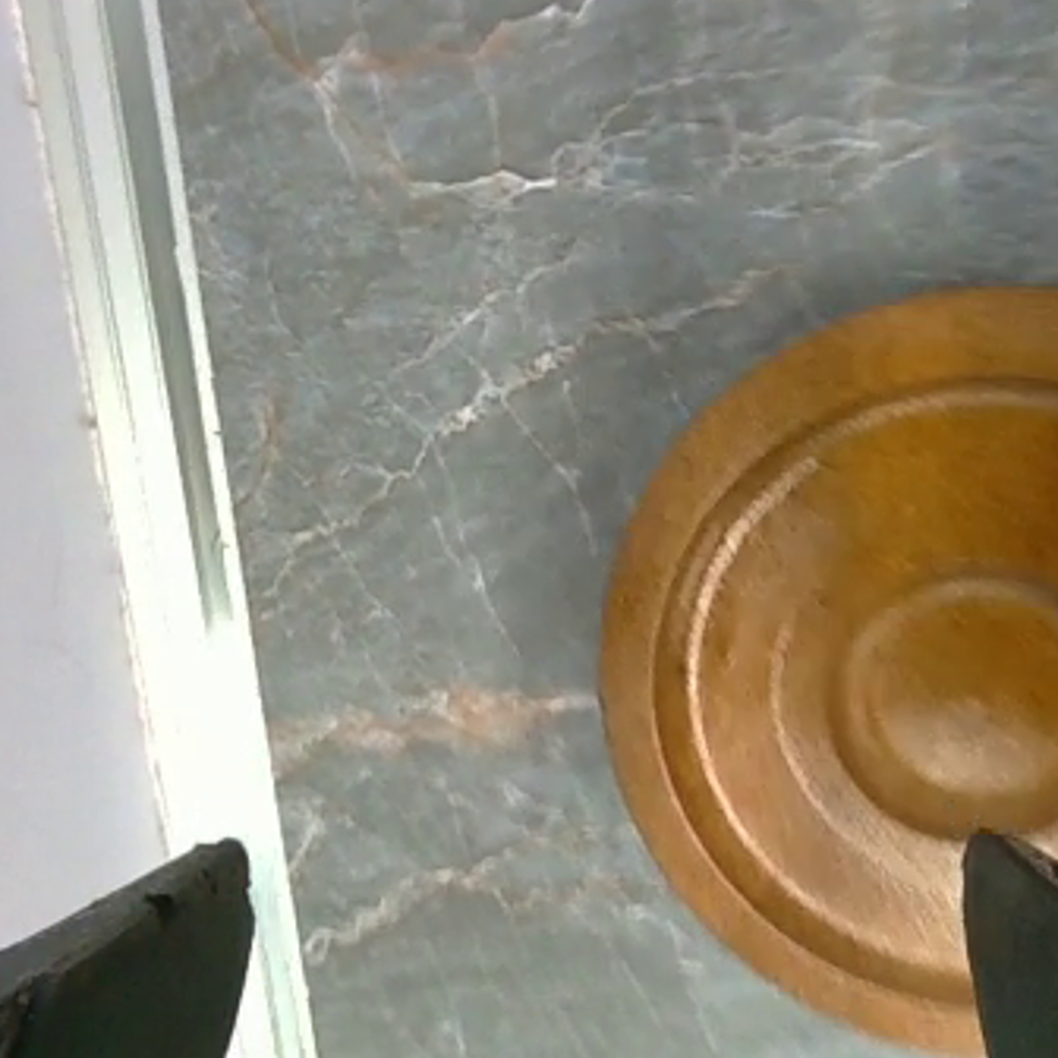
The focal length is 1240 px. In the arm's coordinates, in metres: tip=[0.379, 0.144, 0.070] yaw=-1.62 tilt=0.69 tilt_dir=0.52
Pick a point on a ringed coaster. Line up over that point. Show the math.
Ringed coaster: at (1012, 558)
Going straight down, the gripper lands at: (719, 767)
Error right in the image: about 0.039 m
Error up in the image: about 0.035 m
Image right, in the arm's axes = (cos(yaw), sin(yaw)) = (cos(-1.62), sin(-1.62)) = (-0.049, -0.999)
Image up, in the arm's axes = (-sin(yaw), cos(yaw)) = (0.999, -0.049)
Move = error right * image right + error up * image up = 0.039 * (-0.049, -0.999) + 0.035 * (0.999, -0.049) = (0.033, -0.041) m
New position = tip + move = (0.379, 0.144) + (0.033, -0.041) = (0.412, 0.103) m
Length of the move = sqrt(0.033^2 + (-0.041)^2) = 0.053 m
Lined up to begin with (within 0.02 m)? 0.053 >= 0.02, so no
